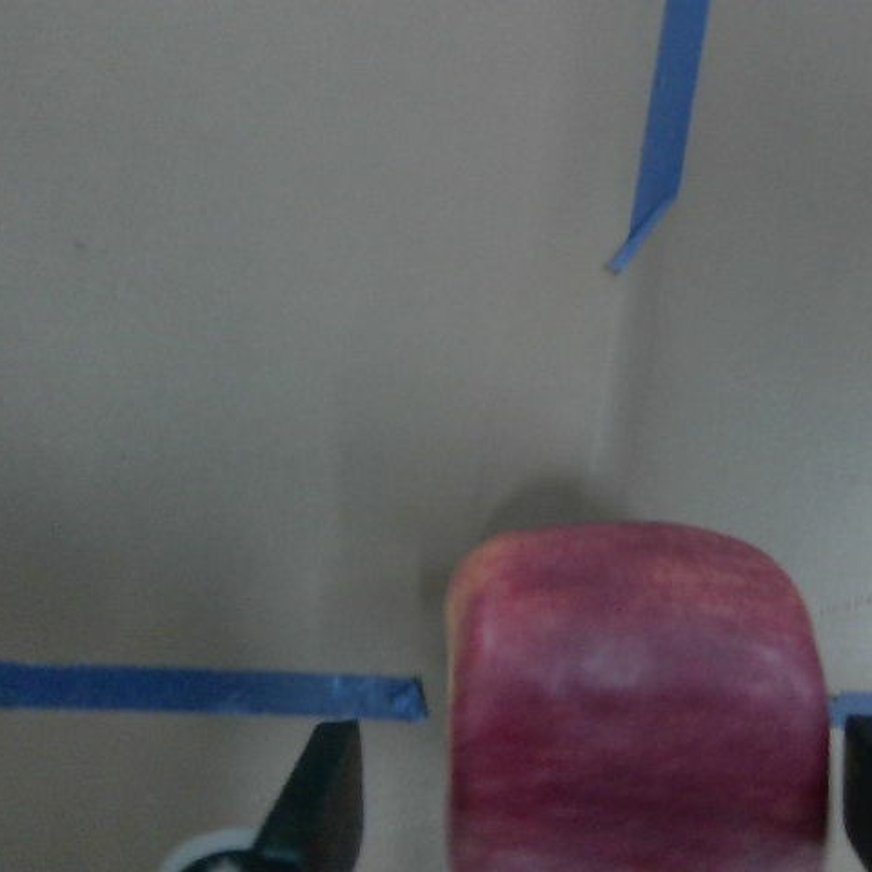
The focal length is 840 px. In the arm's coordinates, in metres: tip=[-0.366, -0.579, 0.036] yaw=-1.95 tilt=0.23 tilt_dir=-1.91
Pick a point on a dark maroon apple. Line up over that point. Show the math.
Dark maroon apple: pixel (642, 722)
Spot straight below the gripper: (597, 741)
Offset right in the picture ≈ 0.002 m
Offset up in the picture ≈ 0.011 m
Picture right, in the arm's axes = (cos(yaw), sin(yaw)) = (cos(-1.95), sin(-1.95)) = (-0.370, -0.929)
Picture up, in the arm's axes = (-sin(yaw), cos(yaw)) = (0.929, -0.370)
Move = offset right × picture right + offset up × picture up = 0.002 × (-0.370, -0.929) + 0.011 × (0.929, -0.370) = (0.009, -0.006) m
New position = tip + move = (-0.366, -0.579) + (0.009, -0.006) = (-0.357, -0.585) m
Length of the move = √(0.009² + (-0.006)²) = 0.011 m
Lined up already (within 0.02 m)? 0.011 < 0.02, so yes
